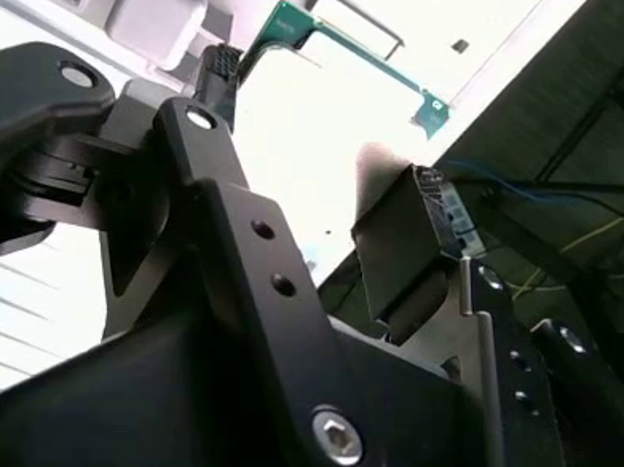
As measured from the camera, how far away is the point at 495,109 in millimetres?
1310

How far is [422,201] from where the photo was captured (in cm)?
15.5

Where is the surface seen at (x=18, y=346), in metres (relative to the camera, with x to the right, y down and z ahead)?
(-0.256, 0.099, 0.528)

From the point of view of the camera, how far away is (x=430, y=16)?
37.7cm

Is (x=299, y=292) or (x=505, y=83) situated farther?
(x=505, y=83)

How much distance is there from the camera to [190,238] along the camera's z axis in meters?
0.094

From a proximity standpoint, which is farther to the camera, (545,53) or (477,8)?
(545,53)

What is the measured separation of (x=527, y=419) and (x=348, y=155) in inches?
3.27

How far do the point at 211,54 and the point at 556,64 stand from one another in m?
1.249

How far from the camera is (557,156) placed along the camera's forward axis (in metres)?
1.397

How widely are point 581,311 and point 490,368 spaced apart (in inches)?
65.11

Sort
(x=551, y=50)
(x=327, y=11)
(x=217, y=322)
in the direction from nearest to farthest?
(x=217, y=322), (x=327, y=11), (x=551, y=50)

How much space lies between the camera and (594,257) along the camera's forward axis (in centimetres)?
160.3

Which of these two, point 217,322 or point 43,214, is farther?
point 43,214

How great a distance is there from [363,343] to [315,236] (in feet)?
0.251

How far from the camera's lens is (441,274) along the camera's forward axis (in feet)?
0.461

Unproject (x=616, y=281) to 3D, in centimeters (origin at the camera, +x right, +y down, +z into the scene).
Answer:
(77.3, 12.4, 166.0)

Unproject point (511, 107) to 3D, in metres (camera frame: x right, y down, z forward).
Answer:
(0.395, -0.249, 1.313)

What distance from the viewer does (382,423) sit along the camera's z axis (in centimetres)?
8.5

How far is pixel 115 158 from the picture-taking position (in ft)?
0.352

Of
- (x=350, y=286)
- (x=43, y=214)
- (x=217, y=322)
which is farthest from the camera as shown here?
(x=350, y=286)

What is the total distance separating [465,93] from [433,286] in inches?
11.75

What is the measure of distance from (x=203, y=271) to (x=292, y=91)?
6.8 centimetres
